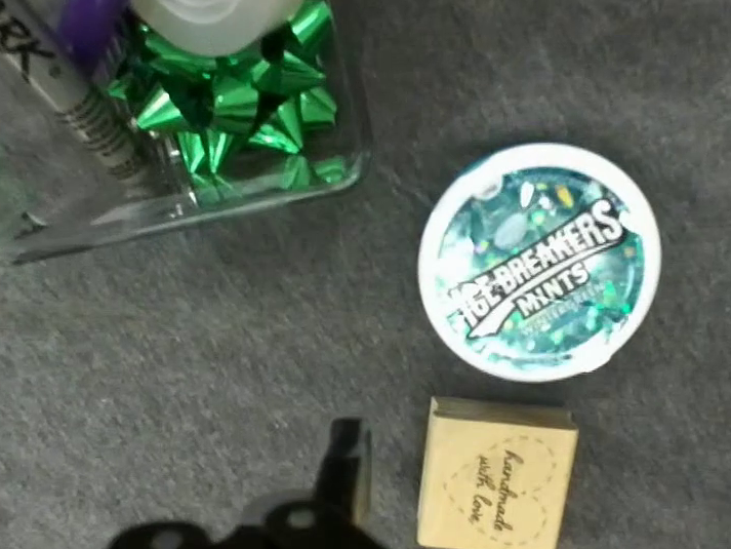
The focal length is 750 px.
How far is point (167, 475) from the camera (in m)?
0.29
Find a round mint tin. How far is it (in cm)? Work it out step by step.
Pixel: (542, 250)
Edges: (418, 262), (659, 262)
Span in pixels = 659 - 418 = 241 px
Actual span: about 7.7 cm
Depth = focal length * actual span / span in pixels = 750 * 7.7 / 241 = 24.0 cm
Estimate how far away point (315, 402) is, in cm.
28.0
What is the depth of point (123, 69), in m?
0.23
